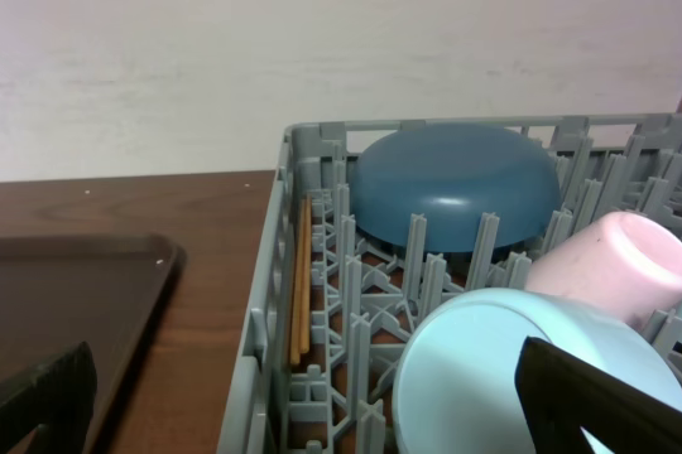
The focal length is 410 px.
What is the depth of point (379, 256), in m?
0.390
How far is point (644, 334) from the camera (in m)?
0.224
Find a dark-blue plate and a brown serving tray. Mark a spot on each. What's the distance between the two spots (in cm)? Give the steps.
Dark-blue plate: at (451, 189), depth ≈ 33.1 cm
Brown serving tray: at (22, 303), depth ≈ 36.9 cm
Difference across the image ≈ 38.9 cm
Depth difference = 36.9 - 33.1 = 3.8 cm
Distance = √(difference across the image² + depth difference²) = √(38.9² + 3.8²) = 39.1 cm
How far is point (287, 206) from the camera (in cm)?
35.5
